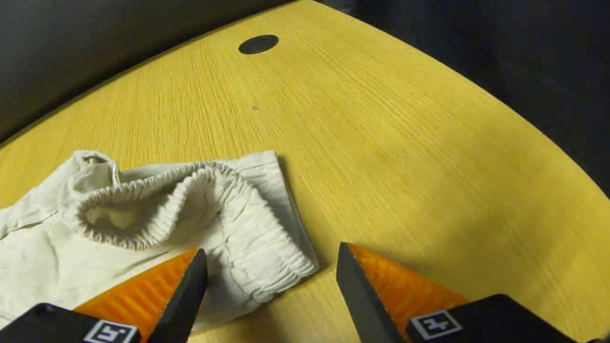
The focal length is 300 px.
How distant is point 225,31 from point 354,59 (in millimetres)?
261

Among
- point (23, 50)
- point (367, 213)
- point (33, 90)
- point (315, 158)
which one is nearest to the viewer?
point (367, 213)

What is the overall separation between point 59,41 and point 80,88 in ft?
0.368

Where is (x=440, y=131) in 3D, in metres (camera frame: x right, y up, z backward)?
(0.105, 0.031, -0.206)

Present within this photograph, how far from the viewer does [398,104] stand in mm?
235

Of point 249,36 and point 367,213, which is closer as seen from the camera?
point 367,213

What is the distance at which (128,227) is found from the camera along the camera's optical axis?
0.135 meters

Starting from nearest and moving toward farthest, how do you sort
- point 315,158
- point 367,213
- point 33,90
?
point 367,213 → point 315,158 → point 33,90

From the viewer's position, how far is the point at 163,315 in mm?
82

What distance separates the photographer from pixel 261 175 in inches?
7.68

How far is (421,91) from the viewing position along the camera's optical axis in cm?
24.0

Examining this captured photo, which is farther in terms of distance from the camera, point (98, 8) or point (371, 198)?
point (98, 8)

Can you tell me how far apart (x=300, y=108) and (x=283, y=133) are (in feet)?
0.120

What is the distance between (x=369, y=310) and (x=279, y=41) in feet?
1.224

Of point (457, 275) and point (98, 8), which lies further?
point (98, 8)

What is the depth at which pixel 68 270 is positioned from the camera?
14.5cm

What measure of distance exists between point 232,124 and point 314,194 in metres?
0.117

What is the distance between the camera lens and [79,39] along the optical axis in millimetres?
326

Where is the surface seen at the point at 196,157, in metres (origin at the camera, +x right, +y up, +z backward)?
(-0.092, 0.012, -0.235)

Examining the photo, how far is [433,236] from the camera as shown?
0.156 meters

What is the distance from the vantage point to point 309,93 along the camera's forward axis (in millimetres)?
268

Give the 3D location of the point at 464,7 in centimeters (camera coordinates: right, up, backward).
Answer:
(36.7, 37.9, -47.4)

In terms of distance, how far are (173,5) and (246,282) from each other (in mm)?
472
